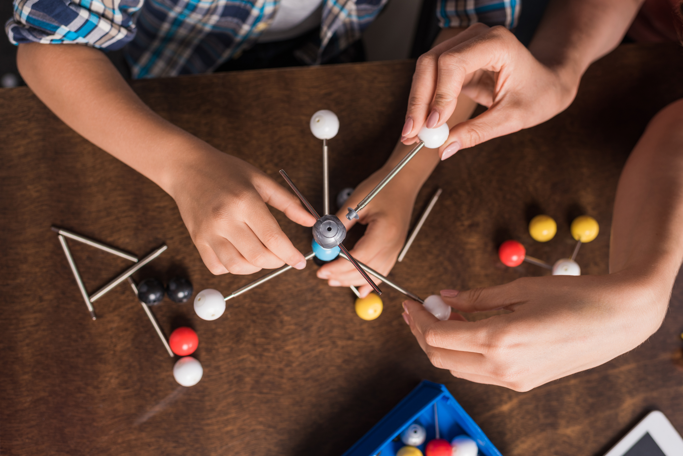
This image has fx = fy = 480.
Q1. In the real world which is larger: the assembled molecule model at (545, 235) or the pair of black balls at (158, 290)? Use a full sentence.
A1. In reality, between the assembled molecule model at (545, 235) and the pair of black balls at (158, 290), the bigger object is the assembled molecule model.

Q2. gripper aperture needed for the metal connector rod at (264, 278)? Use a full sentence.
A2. The span of the metal connector rod at (264, 278) from edge to edge is 0.4cm.

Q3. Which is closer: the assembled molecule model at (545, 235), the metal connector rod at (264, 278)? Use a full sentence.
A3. Out of the assembled molecule model at (545, 235) and the metal connector rod at (264, 278), closest to the camera is the metal connector rod.

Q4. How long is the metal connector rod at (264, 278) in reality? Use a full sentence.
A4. The object referred to as the metal connector rod at (264, 278) is roughly 5.9cm long.

